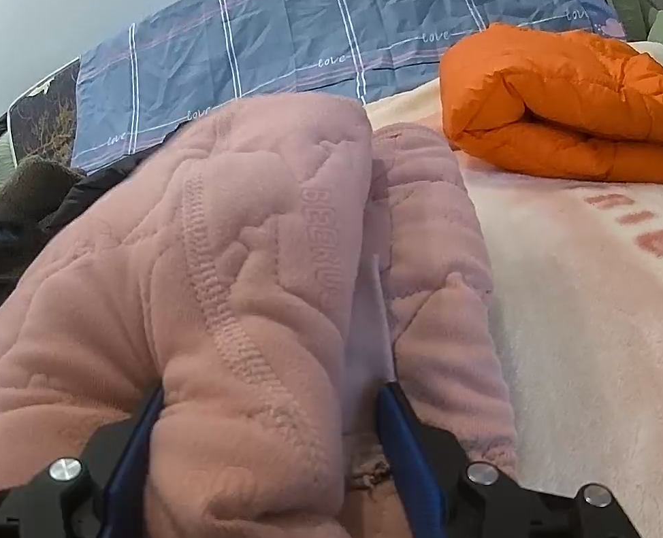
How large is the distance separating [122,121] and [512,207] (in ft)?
3.632

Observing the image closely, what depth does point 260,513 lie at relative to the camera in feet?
0.227

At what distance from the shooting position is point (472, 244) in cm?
14.1

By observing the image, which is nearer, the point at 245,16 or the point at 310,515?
the point at 310,515

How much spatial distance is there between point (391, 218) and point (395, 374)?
61 mm

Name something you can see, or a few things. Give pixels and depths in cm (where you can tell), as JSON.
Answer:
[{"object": "pink quilted fleece garment", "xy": [247, 235], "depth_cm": 10.4}, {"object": "printed pink blanket", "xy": [649, 331]}, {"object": "folded orange puffer jacket", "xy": [566, 106], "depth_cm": 24.1}, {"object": "blue checked sheet", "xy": [343, 10], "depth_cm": 87.2}]

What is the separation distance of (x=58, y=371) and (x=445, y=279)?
0.118 m

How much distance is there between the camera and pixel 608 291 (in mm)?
164

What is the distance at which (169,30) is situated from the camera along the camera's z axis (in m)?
0.979

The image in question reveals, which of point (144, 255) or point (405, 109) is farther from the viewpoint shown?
point (405, 109)

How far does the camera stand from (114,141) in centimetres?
101.2

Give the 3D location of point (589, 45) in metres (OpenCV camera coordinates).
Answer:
(0.273, -0.227, 0.322)

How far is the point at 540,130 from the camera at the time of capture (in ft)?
0.875

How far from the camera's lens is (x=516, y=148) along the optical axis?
27.6 centimetres

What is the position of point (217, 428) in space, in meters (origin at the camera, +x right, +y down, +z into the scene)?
(-0.023, 0.033, 0.079)

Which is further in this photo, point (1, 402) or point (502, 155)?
point (502, 155)

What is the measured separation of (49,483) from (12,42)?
6.076 ft

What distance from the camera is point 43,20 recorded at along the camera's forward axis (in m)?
1.059
